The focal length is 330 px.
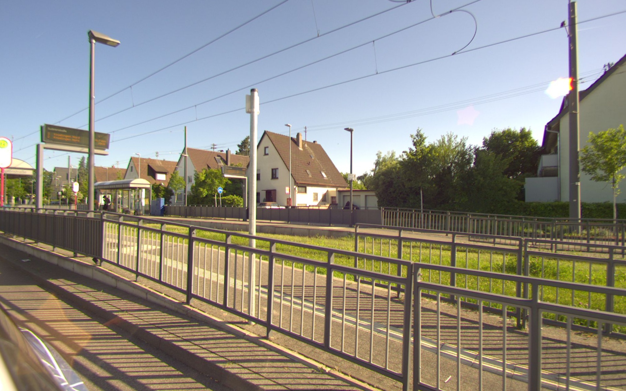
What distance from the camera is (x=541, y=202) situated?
23.0 metres

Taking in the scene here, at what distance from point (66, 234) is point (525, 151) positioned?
4039 centimetres

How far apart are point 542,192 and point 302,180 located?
23.1 m

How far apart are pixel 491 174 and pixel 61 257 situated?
21.1m

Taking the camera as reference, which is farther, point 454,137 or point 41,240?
point 454,137

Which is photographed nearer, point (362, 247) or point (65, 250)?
point (65, 250)

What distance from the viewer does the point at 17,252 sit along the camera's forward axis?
906cm

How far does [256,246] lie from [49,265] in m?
5.16

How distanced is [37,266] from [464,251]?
10.6 meters

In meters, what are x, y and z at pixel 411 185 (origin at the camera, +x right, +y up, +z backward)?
(6.48, 0.54, -20.38)

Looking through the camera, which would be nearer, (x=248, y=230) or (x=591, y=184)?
(x=248, y=230)

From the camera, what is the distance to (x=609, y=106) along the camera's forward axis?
20.9 meters

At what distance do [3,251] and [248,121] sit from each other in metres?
10.1

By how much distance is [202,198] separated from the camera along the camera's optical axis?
38.4 metres

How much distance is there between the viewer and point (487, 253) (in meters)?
8.95

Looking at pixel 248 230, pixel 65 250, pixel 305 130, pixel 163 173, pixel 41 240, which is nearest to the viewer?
pixel 65 250

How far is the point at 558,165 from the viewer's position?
74.0ft

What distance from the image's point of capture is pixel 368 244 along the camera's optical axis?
36.5 feet

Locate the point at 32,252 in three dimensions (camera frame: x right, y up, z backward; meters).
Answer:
(-6.80, -1.38, -8.01)

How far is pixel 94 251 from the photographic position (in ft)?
19.5

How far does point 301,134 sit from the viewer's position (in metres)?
45.9

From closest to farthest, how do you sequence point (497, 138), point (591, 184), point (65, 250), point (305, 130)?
point (65, 250), point (591, 184), point (497, 138), point (305, 130)

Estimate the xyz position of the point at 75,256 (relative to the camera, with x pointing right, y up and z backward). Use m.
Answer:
(-4.84, -1.27, -6.78)
